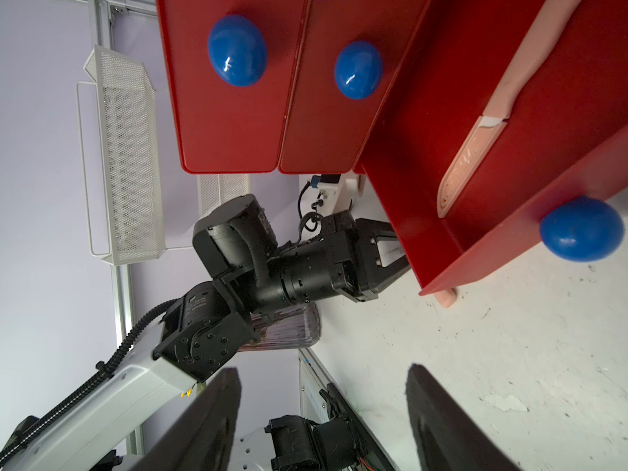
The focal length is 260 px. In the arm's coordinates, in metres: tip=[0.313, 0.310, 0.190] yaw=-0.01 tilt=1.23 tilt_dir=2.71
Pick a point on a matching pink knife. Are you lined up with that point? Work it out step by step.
Matching pink knife: at (472, 163)
Where the gripper would land, going straight down: (590, 316)
Offset right in the picture ≈ -0.071 m
Offset up in the picture ≈ 0.094 m
Picture right, in the arm's axes = (cos(yaw), sin(yaw)) = (cos(-0.01), sin(-0.01)) = (1.000, -0.010)
Picture up, in the arm's axes = (-sin(yaw), cos(yaw)) = (0.010, 1.000)
Move = offset right * picture right + offset up * picture up = -0.071 * (1.000, -0.010) + 0.094 * (0.010, 1.000) = (-0.070, 0.095) m
Target = tip + move = (0.313, 0.310) + (-0.070, 0.095) = (0.243, 0.405) m
Distance to move = sqrt((-0.070)^2 + 0.095^2) = 0.118 m
Lined up (within 0.02 m)? 0.118 >= 0.02, so no
